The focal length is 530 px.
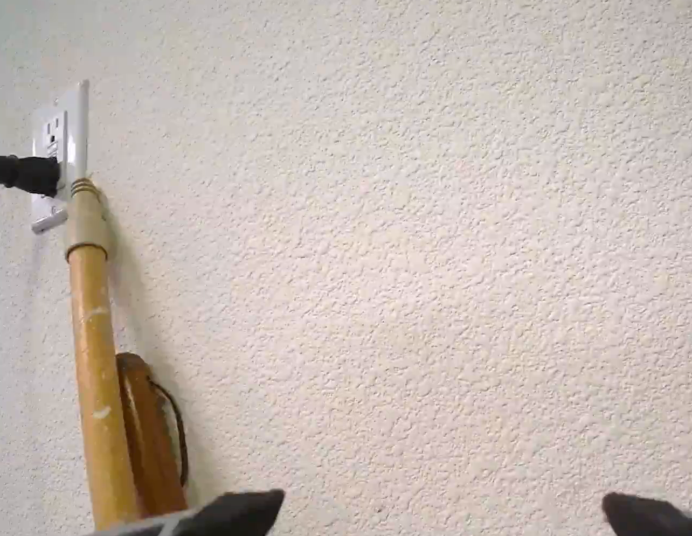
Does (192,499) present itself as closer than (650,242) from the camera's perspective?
No

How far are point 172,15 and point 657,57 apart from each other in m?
0.34

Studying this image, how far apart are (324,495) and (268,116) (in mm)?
240

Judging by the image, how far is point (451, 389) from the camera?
0.892 feet

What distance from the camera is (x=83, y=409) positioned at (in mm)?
311

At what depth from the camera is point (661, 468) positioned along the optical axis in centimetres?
21.6

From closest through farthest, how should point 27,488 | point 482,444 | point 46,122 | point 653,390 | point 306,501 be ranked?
point 653,390, point 482,444, point 306,501, point 27,488, point 46,122

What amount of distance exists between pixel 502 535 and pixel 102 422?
0.770ft

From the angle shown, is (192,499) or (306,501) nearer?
(306,501)

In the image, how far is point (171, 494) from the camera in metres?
0.32

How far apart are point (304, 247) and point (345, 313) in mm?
50

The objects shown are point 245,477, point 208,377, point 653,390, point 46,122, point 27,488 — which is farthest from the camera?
point 46,122

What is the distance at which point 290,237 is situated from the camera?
33.5cm

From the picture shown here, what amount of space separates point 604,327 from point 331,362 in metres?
0.15

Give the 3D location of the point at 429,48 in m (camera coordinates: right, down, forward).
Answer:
(0.047, -0.128, 0.313)

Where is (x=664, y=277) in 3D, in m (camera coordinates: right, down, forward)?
(0.153, 0.001, 0.233)

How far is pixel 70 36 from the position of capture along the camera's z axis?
0.48m

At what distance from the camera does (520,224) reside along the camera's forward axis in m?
0.27

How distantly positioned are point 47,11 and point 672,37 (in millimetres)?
528

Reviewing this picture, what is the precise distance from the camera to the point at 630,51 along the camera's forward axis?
0.851ft

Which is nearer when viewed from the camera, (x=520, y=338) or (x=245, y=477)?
(x=520, y=338)

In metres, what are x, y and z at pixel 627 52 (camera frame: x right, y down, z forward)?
(0.143, -0.117, 0.260)

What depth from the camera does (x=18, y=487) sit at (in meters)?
0.43
